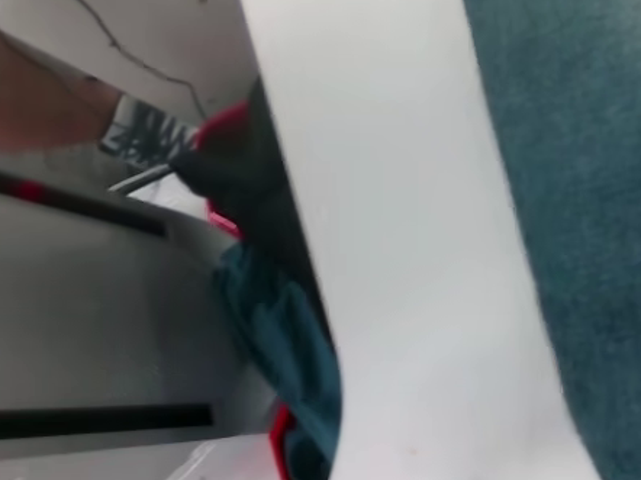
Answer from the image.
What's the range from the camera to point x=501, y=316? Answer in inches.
8.7 in.
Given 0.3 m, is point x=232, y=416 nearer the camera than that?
No.
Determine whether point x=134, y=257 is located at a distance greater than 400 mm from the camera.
Yes.
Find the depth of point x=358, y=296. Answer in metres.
0.240 m.
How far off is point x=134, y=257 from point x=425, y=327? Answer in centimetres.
43.6 cm.
